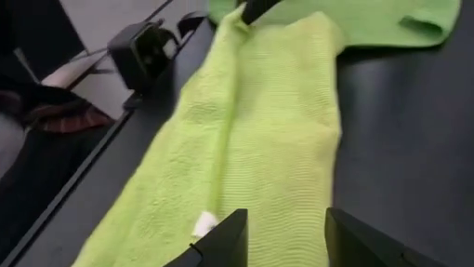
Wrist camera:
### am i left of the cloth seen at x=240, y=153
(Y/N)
N

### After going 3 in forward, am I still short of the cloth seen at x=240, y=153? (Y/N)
Y

